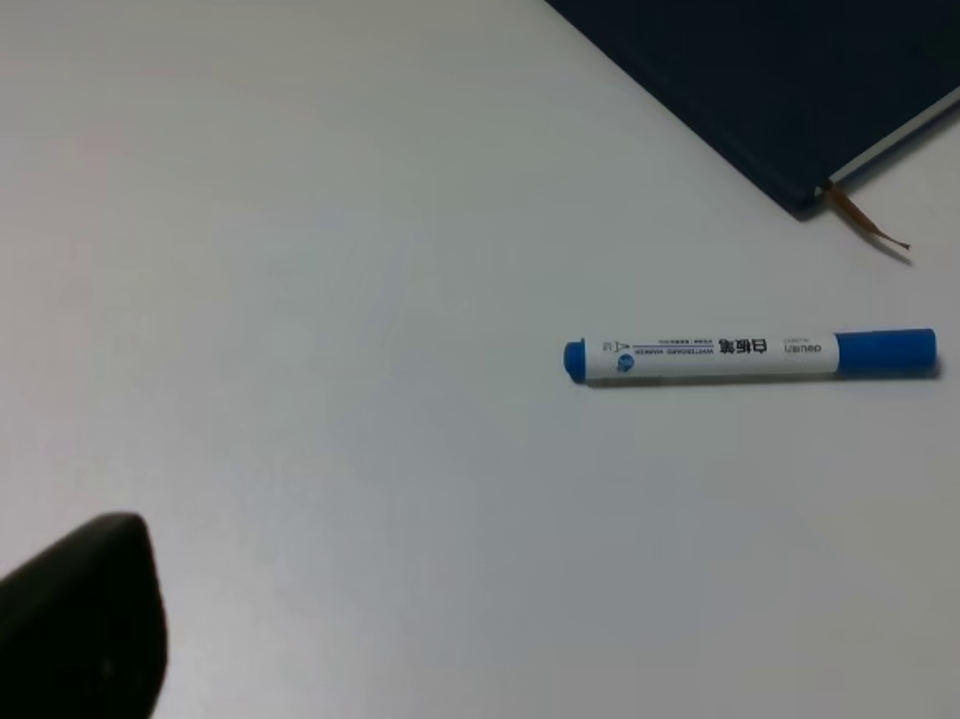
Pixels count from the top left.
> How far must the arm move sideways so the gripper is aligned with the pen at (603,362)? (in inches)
right 0.9 in
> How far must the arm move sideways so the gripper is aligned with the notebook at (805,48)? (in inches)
right 4.9 in
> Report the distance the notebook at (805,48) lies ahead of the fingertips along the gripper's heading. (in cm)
38.2 cm
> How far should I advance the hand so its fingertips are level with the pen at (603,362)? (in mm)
242 mm
